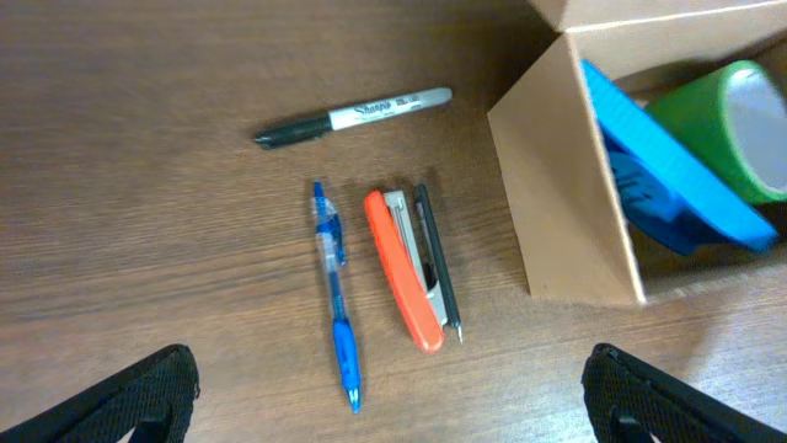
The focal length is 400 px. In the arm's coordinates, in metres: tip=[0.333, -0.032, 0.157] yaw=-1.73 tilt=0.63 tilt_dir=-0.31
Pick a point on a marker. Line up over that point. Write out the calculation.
Marker: at (293, 133)
Spot straight below the gripper: (365, 315)
Offset right in the picture ≈ -0.050 m
Offset up in the picture ≈ 0.117 m
Picture right, in the arm's axes = (cos(yaw), sin(yaw)) = (cos(-1.73), sin(-1.73)) = (-0.159, -0.987)
Picture up, in the arm's axes = (-sin(yaw), cos(yaw)) = (0.987, -0.159)
Move = offset right × picture right + offset up × picture up = -0.050 × (-0.159, -0.987) + 0.117 × (0.987, -0.159) = (0.123, 0.031) m
Goal = tip + move = (0.333, -0.032) + (0.123, 0.031) = (0.456, -0.001) m
Length of the move = √(0.123² + 0.031²) = 0.127 m
Lined up before moving (within 0.02 m)? 0.127 ≥ 0.02, so no
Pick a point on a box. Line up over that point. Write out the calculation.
Box: at (654, 44)
Spot straight below the gripper: (365, 315)
Offset right in the picture ≈ 0.156 m
Offset up in the picture ≈ 0.155 m
Picture right, in the arm's axes = (cos(yaw), sin(yaw)) = (cos(-1.73), sin(-1.73)) = (-0.159, -0.987)
Picture up, in the arm's axes = (-sin(yaw), cos(yaw)) = (0.987, -0.159)
Move = offset right × picture right + offset up × picture up = 0.156 × (-0.159, -0.987) + 0.155 × (0.987, -0.159) = (0.128, -0.179) m
Goal = tip + move = (0.333, -0.032) + (0.128, -0.179) = (0.461, -0.211) m
Length of the move = √(0.128² + (-0.179)²) = 0.220 m
Lined up before moving (within 0.02 m)? 0.220 ≥ 0.02, so no
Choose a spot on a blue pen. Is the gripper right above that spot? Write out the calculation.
Blue pen: at (326, 215)
Spot straight below the gripper: (365, 315)
Offset right in the picture ≈ -0.027 m
Offset up in the picture ≈ 0.062 m
Picture right, in the arm's axes = (cos(yaw), sin(yaw)) = (cos(-1.73), sin(-1.73)) = (-0.159, -0.987)
Picture up, in the arm's axes = (-sin(yaw), cos(yaw)) = (0.987, -0.159)
Move = offset right × picture right + offset up × picture up = -0.027 × (-0.159, -0.987) + 0.062 × (0.987, -0.159) = (0.065, 0.017) m
Goal = tip + move = (0.333, -0.032) + (0.065, 0.017) = (0.398, -0.015) m
Length of the move = √(0.065² + 0.017²) = 0.067 m
Lined up (within 0.02 m)? 0.067 ≥ 0.02, so no
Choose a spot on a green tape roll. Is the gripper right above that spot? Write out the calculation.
Green tape roll: at (722, 115)
Spot straight below the gripper: (365, 315)
Offset right in the picture ≈ 0.200 m
Offset up in the picture ≈ 0.118 m
Picture right, in the arm's axes = (cos(yaw), sin(yaw)) = (cos(-1.73), sin(-1.73)) = (-0.159, -0.987)
Picture up, in the arm's axes = (-sin(yaw), cos(yaw)) = (0.987, -0.159)
Move = offset right × picture right + offset up × picture up = 0.200 × (-0.159, -0.987) + 0.118 × (0.987, -0.159) = (0.085, -0.216) m
Goal = tip + move = (0.333, -0.032) + (0.085, -0.216) = (0.418, -0.248) m
Length of the move = √(0.085² + (-0.216)²) = 0.232 m
Lined up (within 0.02 m)? 0.232 ≥ 0.02, so no
